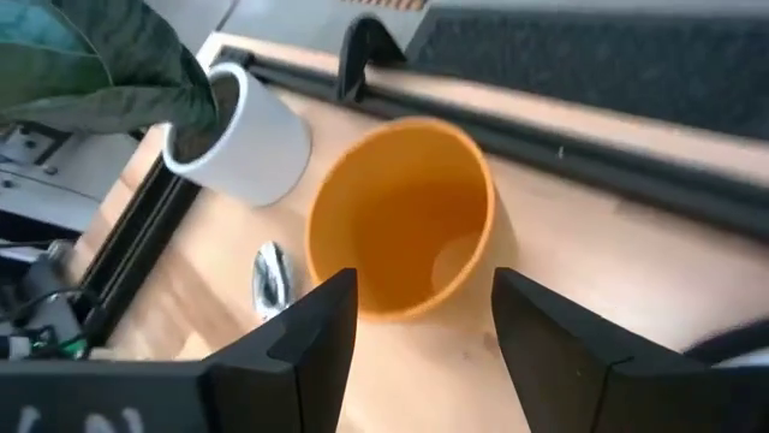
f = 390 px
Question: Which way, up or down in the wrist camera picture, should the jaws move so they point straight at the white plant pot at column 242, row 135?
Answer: up

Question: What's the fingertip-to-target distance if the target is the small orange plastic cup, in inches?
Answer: 3.7

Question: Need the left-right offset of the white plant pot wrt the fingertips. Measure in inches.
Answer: left: 4.6

